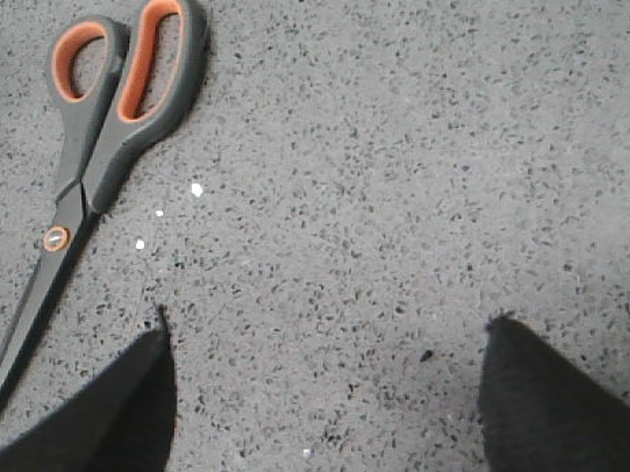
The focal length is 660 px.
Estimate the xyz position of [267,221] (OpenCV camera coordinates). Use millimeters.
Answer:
(-18, -6, 256)

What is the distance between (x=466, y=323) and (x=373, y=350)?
32mm

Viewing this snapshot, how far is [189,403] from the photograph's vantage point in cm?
24.2

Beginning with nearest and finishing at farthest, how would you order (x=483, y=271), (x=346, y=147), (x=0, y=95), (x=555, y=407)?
1. (x=555, y=407)
2. (x=483, y=271)
3. (x=346, y=147)
4. (x=0, y=95)

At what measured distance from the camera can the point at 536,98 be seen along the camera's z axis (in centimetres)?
23.7

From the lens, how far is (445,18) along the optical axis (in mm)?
261

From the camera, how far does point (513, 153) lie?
233 millimetres

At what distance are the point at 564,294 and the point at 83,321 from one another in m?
0.18

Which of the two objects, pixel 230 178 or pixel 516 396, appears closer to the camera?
pixel 516 396

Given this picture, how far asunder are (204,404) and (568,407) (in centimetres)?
17.4

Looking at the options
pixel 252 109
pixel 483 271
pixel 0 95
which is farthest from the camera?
pixel 0 95

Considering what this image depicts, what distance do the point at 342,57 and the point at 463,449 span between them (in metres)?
0.16

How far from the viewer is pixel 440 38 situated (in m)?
0.26

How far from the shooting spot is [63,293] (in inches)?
10.86

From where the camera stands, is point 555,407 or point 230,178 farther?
point 230,178

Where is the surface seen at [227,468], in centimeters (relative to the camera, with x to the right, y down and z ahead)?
(-2.9, 7.7, 23.0)

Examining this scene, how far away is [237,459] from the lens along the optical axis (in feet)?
0.75

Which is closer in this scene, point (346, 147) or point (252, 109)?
point (346, 147)

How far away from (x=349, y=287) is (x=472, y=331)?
1.78 inches

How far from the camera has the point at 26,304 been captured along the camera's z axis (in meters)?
0.27

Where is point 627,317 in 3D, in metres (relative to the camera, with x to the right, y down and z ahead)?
(0.095, 0.025, 0.203)

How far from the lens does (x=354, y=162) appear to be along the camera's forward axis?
25.2 centimetres

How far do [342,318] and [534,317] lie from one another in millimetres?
64
